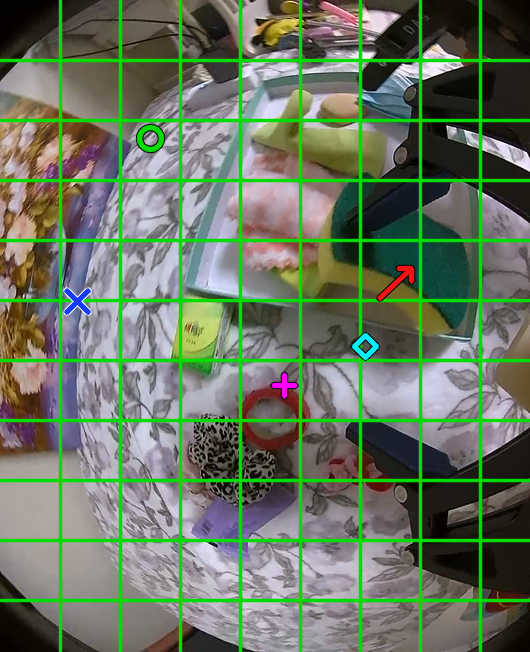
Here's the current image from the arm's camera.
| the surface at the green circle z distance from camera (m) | 0.311 |
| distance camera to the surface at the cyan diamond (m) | 0.184 |
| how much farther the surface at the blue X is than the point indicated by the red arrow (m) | 0.201 |
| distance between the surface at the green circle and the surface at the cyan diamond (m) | 0.485 |
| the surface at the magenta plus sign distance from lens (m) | 0.203 |
